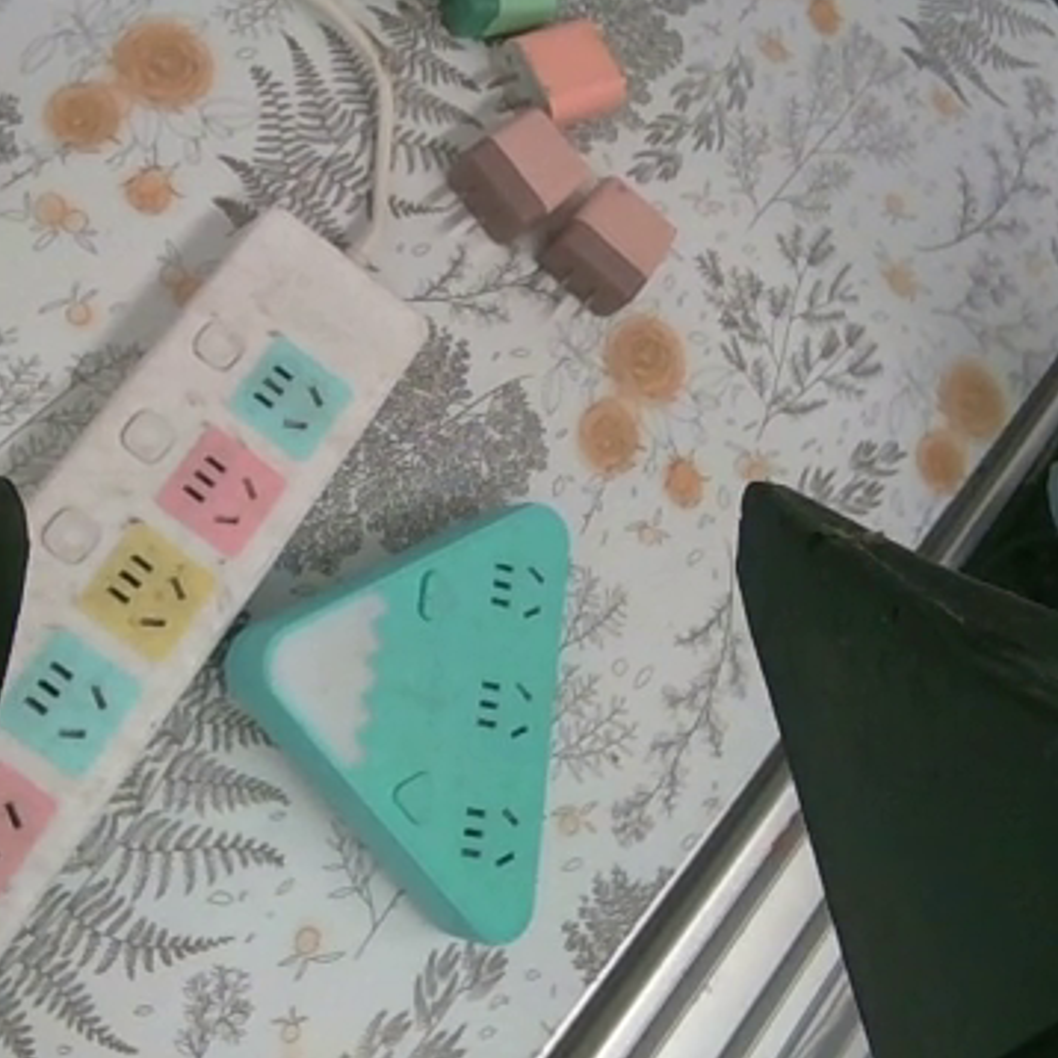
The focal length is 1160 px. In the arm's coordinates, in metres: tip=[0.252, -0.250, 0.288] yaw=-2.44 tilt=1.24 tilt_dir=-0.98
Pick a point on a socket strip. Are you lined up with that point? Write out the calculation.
Socket strip: pixel (196, 471)
Going straight down, the gripper lands at: (145, 669)
Gap right in the image ≈ 0.013 m
Gap up in the image ≈ 0.066 m
Image right, in the arm's axes = (cos(yaw), sin(yaw)) = (cos(-2.44), sin(-2.44)) = (-0.764, -0.645)
Image up, in the arm's axes = (-sin(yaw), cos(yaw)) = (0.645, -0.764)
Move = gap right × image right + gap up × image up = 0.013 × (-0.764, -0.645) + 0.066 × (0.645, -0.764) = (0.033, -0.059) m
Target = tip + move = (0.252, -0.250) + (0.033, -0.059) = (0.285, -0.309) m
Distance to move = √(0.033² + (-0.059)²) = 0.068 m
Lined up (within 0.02 m)? 0.068 ≥ 0.02, so no
